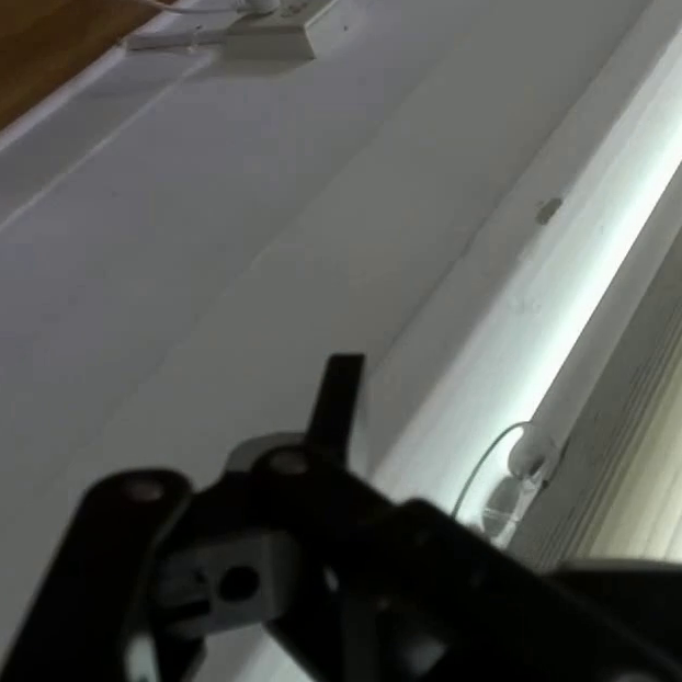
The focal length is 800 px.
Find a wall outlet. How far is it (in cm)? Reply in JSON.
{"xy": [314, 20], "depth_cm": 74.0}
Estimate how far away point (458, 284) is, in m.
0.255
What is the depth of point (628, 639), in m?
0.074
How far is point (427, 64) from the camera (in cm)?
66.9
